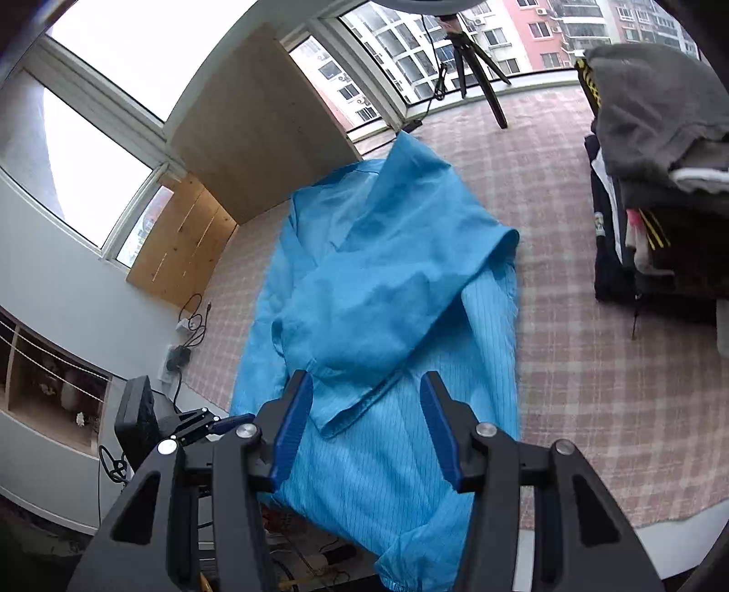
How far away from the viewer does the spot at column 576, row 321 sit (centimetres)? 21.5
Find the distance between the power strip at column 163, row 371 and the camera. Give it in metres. 0.696
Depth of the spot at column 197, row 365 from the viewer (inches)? 24.1
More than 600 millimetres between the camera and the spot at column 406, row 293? No.
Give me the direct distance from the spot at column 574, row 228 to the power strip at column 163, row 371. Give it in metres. 1.018
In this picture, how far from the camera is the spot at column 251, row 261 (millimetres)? 661
